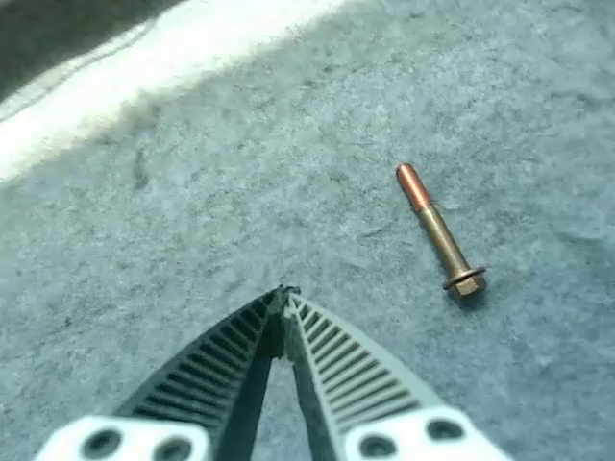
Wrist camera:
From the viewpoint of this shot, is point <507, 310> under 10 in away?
yep
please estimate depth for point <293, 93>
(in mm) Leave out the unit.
262
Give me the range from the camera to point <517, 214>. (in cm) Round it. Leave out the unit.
21
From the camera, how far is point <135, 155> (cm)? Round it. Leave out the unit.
28
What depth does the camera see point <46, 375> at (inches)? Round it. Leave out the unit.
10
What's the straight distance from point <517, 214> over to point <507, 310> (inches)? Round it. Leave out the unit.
2
